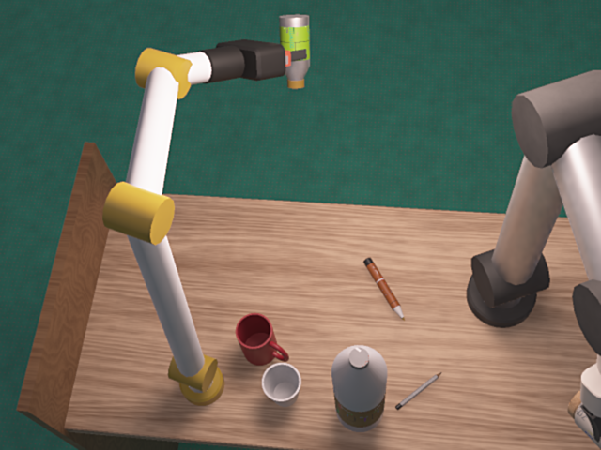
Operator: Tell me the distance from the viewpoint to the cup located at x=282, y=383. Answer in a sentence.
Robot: That's 1.52m.
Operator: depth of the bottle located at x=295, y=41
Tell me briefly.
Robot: 1.38m or so.
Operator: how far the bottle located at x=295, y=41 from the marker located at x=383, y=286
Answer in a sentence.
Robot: It's about 0.50m.
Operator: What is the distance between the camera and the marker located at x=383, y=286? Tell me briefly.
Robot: Looks like 1.58m.
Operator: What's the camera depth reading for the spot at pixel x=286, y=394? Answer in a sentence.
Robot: I'd estimate 1.51m.
